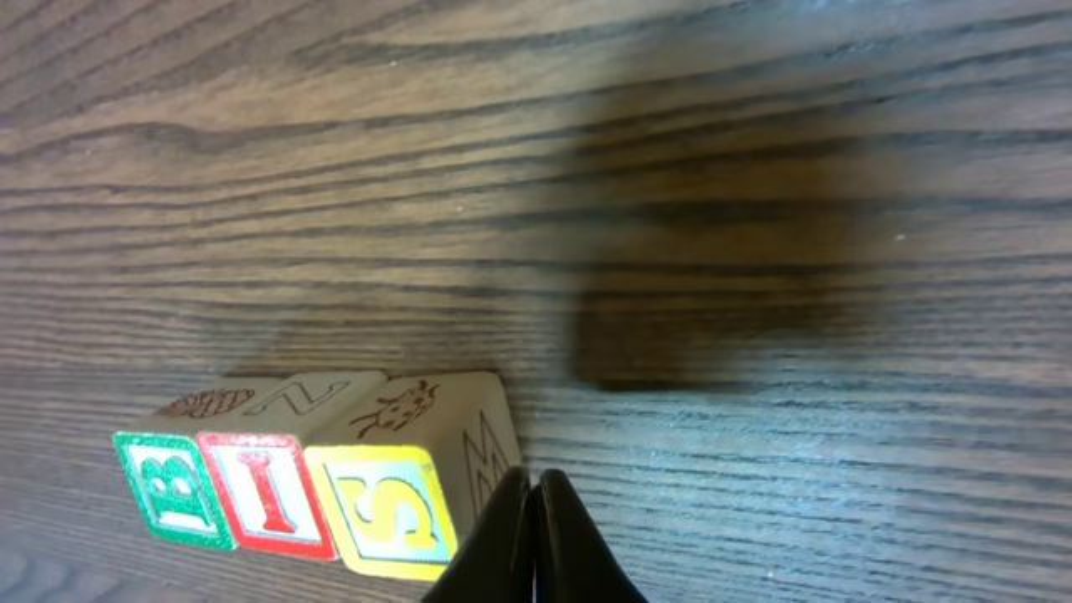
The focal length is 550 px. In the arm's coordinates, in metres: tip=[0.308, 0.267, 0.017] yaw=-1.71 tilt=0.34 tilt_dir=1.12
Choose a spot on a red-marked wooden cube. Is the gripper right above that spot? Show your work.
Red-marked wooden cube: pixel (252, 449)
Spot straight below the gripper: (568, 425)
Offset right in the picture ~ -0.057 m
Offset up in the picture ~ 0.000 m
Picture right, in the arm's axes = (cos(yaw), sin(yaw)) = (cos(-1.71), sin(-1.71)) = (-0.139, -0.990)
Picture up, in the arm's axes = (-sin(yaw), cos(yaw)) = (0.990, -0.139)
Move = offset right * picture right + offset up * picture up = -0.057 * (-0.139, -0.990) + 0.000 * (0.990, -0.139) = (0.008, 0.056) m
Target = tip + move = (0.308, 0.267) + (0.008, 0.056) = (0.316, 0.323) m
Length of the move = sqrt(0.008**2 + 0.056**2) = 0.057 m
Lined up (within 0.02 m)? 0.057 >= 0.02, so no
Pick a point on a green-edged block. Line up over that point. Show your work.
Green-edged block: pixel (161, 461)
Spot straight below the gripper: (568, 425)
Offset right in the picture ~ -0.086 m
Offset up in the picture ~ -0.009 m
Picture right, in the arm's axes = (cos(yaw), sin(yaw)) = (cos(-1.71), sin(-1.71)) = (-0.139, -0.990)
Picture up, in the arm's axes = (-sin(yaw), cos(yaw)) = (0.990, -0.139)
Move = offset right * picture right + offset up * picture up = -0.086 * (-0.139, -0.990) + (-0.009) * (0.990, -0.139) = (0.003, 0.086) m
Target = tip + move = (0.308, 0.267) + (0.003, 0.086) = (0.311, 0.353) m
Length of the move = sqrt(0.003**2 + 0.086**2) = 0.086 m
Lined up before the move (within 0.02 m)? 0.086 >= 0.02, so no
